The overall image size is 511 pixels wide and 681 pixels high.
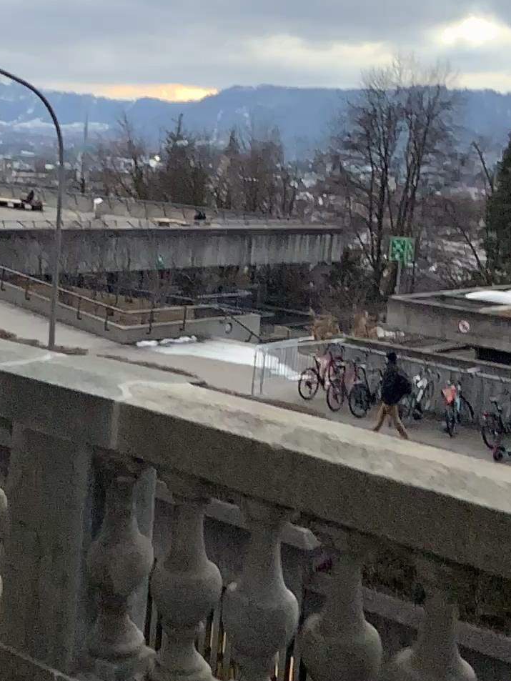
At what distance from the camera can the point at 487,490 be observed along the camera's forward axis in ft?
8.65

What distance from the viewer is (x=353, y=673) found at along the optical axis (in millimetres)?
2883

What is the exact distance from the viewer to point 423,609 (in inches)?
109

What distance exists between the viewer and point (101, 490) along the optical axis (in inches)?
132

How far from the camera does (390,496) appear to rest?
2694mm

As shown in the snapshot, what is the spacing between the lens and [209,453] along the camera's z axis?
9.89 feet

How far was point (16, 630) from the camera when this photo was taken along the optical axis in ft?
11.5

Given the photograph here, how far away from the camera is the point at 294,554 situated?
2955mm
